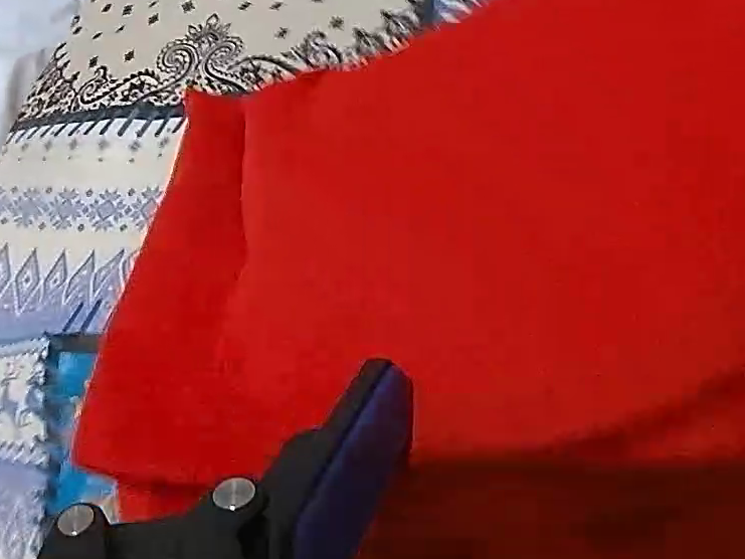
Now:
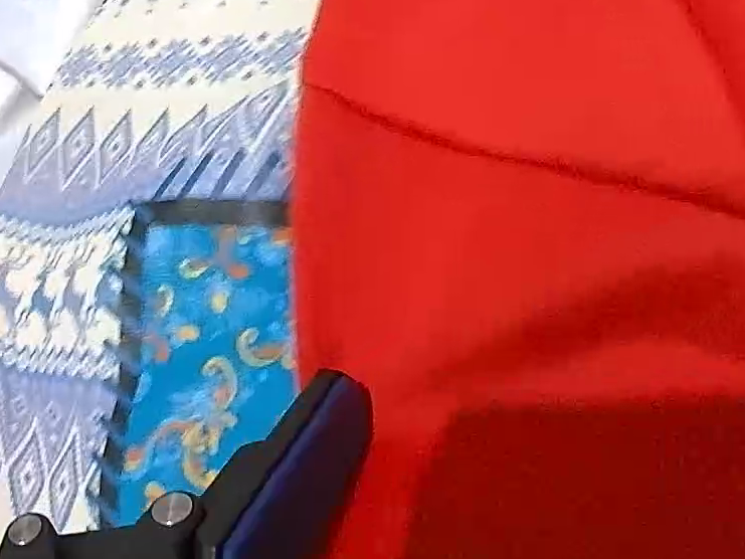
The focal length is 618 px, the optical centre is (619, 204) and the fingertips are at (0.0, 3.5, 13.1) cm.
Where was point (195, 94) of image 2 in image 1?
[85, 239]
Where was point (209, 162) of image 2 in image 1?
[100, 306]
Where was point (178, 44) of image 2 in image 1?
[69, 193]
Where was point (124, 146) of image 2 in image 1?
[34, 280]
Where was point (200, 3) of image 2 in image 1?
[84, 157]
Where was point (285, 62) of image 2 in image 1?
[149, 217]
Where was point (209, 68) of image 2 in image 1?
[94, 218]
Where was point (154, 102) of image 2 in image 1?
[54, 243]
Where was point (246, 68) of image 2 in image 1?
[121, 221]
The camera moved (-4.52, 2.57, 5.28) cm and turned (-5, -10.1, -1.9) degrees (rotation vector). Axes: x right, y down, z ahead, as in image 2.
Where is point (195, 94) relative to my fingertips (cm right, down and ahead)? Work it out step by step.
Same point in image 1: (85, 239)
Lens distortion: too large to triangulate
Depth by eye ~ 15.8 cm
Right of the camera ~ -13.3 cm
Down from the camera ~ -3.5 cm
Offset = (right, down, depth) - fingertips = (-13.3, -3.5, 15.8) - (0.0, 3.5, 13.1) = (-13.3, -7.0, 2.7) cm
Would the fingertips close on that exact spot? no
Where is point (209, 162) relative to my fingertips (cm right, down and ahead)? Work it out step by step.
Same point in image 1: (100, 306)
Lens distortion: too large to triangulate
Depth by eye ~ 14.3 cm
Right of the camera ~ -11.3 cm
Down from the camera ~ -1.2 cm
Offset = (right, down, depth) - fingertips = (-11.3, -1.2, 14.3) - (0.0, 3.5, 13.1) = (-11.3, -4.7, 1.2) cm
Would the fingertips close on that exact spot? no
